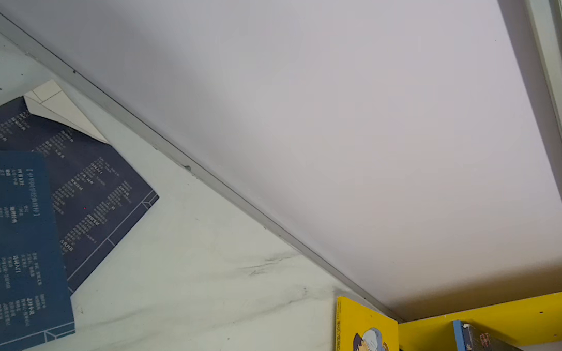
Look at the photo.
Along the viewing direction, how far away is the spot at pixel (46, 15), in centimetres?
about 37.7 cm
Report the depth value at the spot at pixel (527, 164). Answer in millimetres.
about 395 mm
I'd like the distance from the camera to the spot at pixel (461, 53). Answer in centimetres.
about 32.0 cm
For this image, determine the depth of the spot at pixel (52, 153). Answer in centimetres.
about 33.0 cm
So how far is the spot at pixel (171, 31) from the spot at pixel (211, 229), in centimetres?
about 20.1 cm
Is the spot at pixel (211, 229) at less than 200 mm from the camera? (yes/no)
no
